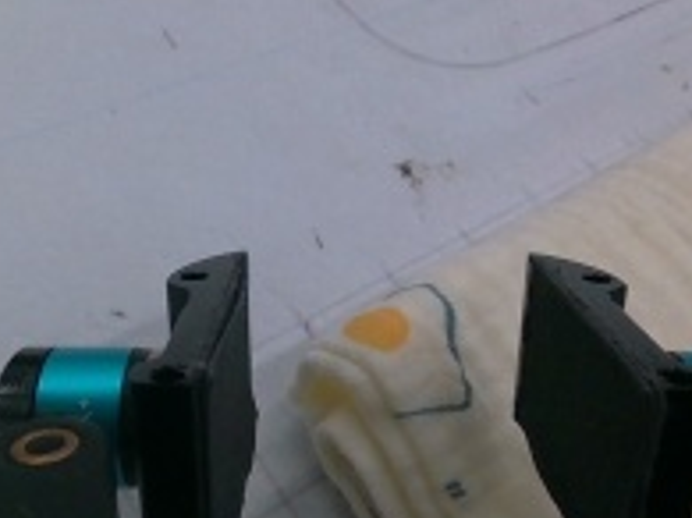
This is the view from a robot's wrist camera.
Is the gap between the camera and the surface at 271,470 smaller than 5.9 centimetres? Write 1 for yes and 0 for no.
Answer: 0
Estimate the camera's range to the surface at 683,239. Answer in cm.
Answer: 13.7 centimetres
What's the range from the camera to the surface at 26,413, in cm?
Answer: 7.4 centimetres
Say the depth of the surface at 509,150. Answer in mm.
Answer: 170 millimetres
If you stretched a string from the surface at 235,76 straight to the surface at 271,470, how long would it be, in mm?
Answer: 84 millimetres
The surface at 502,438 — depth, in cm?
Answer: 9.9 centimetres
